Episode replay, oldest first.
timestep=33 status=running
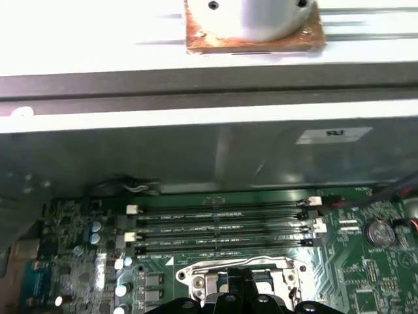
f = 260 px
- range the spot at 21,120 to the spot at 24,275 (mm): 166
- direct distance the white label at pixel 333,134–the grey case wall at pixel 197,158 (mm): 70
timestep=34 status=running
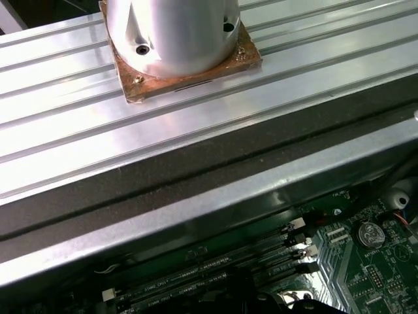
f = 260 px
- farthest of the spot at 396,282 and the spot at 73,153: spot at 73,153
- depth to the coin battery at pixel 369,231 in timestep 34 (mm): 200
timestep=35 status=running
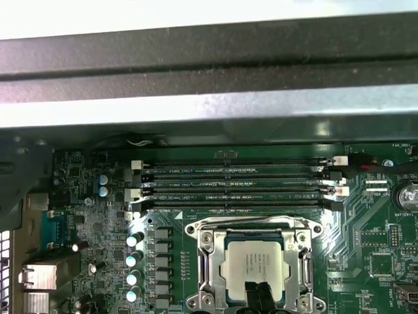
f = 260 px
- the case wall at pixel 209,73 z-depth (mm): 50
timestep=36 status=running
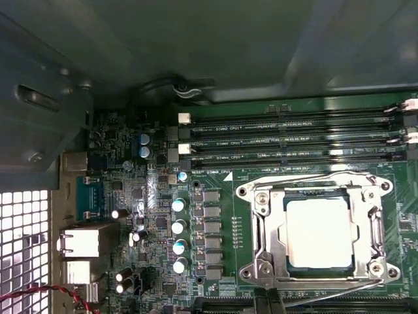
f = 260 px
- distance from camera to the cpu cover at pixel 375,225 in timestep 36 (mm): 165
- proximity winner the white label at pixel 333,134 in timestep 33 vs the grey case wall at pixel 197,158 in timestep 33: white label
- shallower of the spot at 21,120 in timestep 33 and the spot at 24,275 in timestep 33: spot at 21,120 in timestep 33
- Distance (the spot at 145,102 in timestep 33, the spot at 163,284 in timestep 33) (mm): 164
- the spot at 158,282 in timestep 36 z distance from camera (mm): 181
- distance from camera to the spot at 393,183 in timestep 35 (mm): 188
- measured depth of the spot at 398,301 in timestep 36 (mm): 164
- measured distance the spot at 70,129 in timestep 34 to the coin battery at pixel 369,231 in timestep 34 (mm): 291
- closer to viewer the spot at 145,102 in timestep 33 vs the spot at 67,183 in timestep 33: spot at 145,102 in timestep 33
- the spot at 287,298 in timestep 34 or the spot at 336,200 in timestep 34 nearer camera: spot at 287,298 in timestep 34
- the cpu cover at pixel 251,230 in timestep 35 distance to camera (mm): 189
